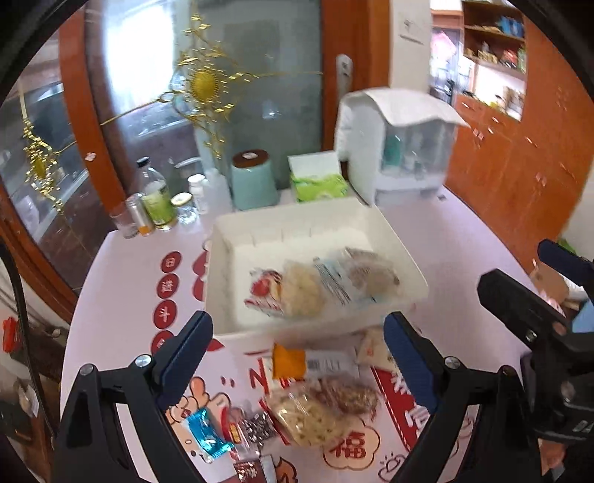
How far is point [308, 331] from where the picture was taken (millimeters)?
283
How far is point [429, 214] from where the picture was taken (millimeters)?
541
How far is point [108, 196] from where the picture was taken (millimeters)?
481
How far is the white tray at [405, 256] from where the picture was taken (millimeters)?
339
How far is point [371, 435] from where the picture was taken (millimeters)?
222
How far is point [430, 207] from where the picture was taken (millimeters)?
564
